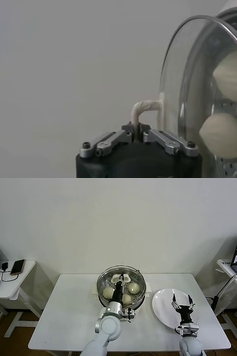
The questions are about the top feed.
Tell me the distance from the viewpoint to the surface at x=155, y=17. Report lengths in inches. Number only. 19.8
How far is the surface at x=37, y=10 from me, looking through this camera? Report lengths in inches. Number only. 20.4
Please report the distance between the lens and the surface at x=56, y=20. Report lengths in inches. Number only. 20.3
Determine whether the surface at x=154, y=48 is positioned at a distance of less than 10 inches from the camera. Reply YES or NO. NO.
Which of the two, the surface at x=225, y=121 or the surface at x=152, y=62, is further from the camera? surface at x=152, y=62
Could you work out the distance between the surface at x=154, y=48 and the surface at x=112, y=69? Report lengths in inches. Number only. 5.8
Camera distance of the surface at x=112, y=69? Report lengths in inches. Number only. 19.8
